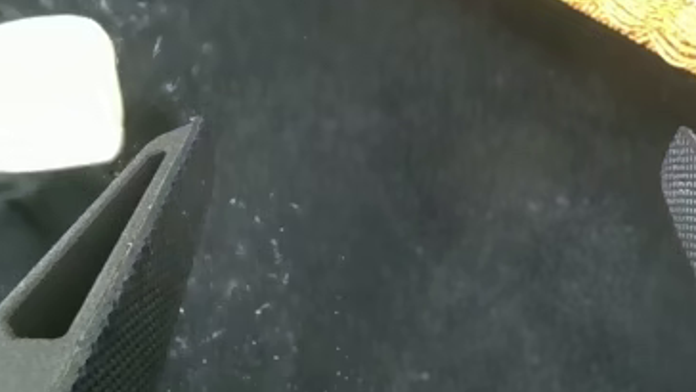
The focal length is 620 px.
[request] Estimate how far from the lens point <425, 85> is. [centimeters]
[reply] about 28.2 cm
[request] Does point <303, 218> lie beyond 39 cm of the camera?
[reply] no
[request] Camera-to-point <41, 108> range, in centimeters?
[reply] about 30.6 cm
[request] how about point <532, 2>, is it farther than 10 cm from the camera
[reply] yes
